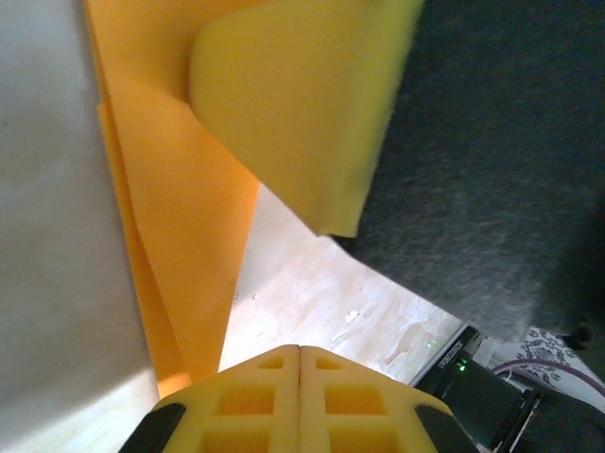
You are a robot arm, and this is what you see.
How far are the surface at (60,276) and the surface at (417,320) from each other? about 21.5cm
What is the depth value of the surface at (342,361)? about 8.1cm
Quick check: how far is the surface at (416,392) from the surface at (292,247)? about 5.4cm
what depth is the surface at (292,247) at about 11.1cm
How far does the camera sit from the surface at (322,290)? about 13.4cm
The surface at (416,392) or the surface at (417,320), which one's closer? the surface at (416,392)
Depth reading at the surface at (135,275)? about 7.5cm
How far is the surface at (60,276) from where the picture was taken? about 6.5cm
